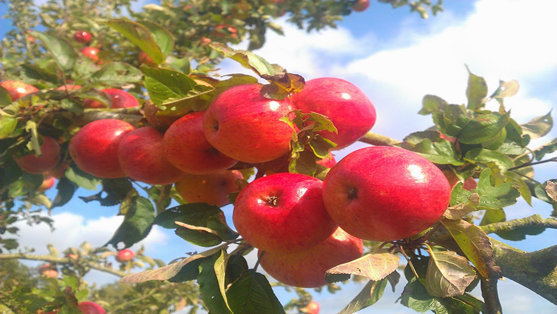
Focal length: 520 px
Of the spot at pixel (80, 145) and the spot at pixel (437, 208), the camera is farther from the spot at pixel (80, 145).
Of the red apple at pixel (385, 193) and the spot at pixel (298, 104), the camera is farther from the spot at pixel (298, 104).
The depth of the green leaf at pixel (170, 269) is 33.4 cm.
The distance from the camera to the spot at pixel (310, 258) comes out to 34.8 cm.
